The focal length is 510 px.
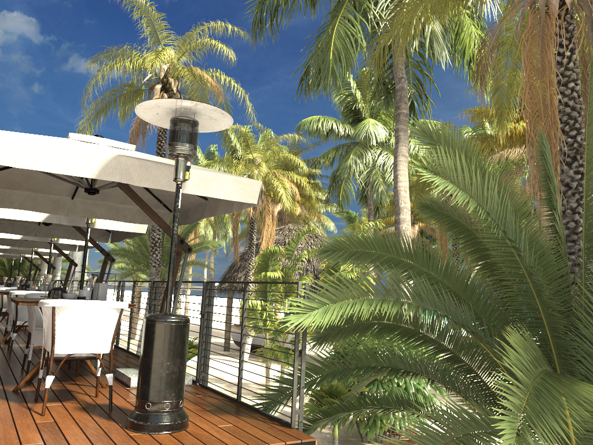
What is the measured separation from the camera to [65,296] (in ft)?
14.4

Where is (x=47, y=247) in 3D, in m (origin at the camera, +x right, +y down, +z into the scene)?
(-5.75, 0.79, 11.83)

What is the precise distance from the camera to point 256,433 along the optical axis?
3.34m

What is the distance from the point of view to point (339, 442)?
9909 millimetres

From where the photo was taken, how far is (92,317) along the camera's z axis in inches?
145

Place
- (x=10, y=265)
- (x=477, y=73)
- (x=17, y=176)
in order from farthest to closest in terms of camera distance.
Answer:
(x=10, y=265), (x=477, y=73), (x=17, y=176)

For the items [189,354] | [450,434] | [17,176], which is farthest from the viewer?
[189,354]

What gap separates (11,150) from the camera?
350 centimetres

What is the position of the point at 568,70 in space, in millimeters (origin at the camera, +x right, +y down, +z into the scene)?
(3545, -1847, 6695)

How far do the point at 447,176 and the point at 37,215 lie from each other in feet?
17.6

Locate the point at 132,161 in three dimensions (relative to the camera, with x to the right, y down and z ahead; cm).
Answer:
(-126, -39, 394)

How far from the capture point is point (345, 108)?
96.4 ft

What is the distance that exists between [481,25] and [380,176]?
14.9 metres

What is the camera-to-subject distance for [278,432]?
3.38 metres

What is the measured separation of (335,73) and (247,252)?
1341cm

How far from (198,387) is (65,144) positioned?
248cm

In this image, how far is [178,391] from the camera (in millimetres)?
3342

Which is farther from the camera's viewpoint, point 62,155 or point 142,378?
point 62,155

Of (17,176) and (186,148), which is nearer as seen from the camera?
(186,148)

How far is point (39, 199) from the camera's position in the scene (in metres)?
5.73

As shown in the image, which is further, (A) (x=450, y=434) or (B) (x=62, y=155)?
(B) (x=62, y=155)

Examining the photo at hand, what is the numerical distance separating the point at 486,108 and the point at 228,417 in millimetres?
17082

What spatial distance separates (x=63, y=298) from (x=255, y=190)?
1880 millimetres
